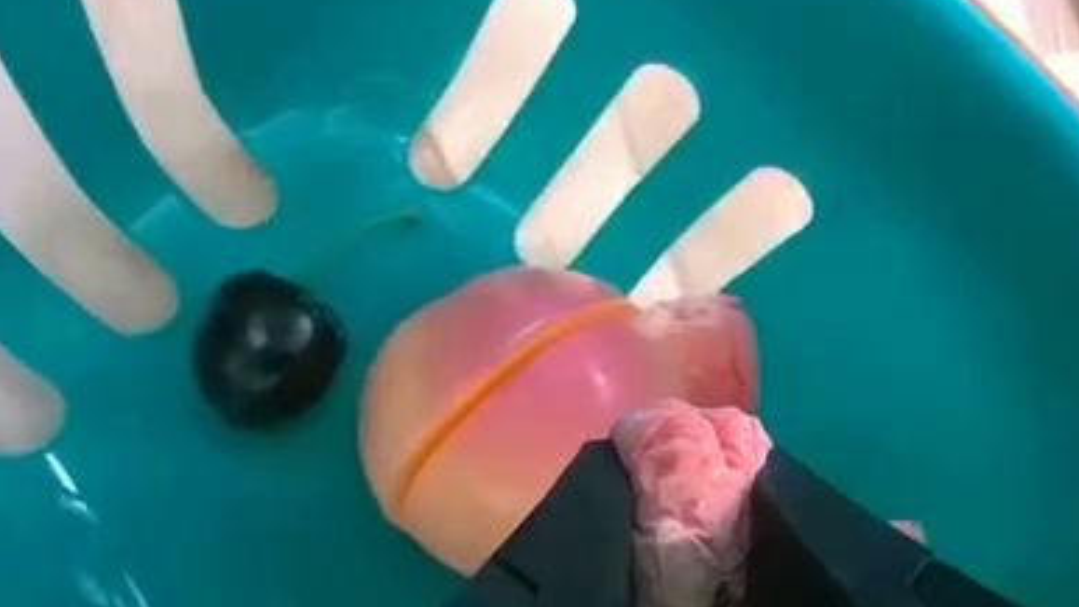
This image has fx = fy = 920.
Quick check: is the small black knob too wide for fingers that open to 1 centimeter? (yes/no)
Answer: yes
To place the small black knob at the peach-coloured fruit seen at column 484, row 409, which direction across the image would it travel, left or right?
Answer: right
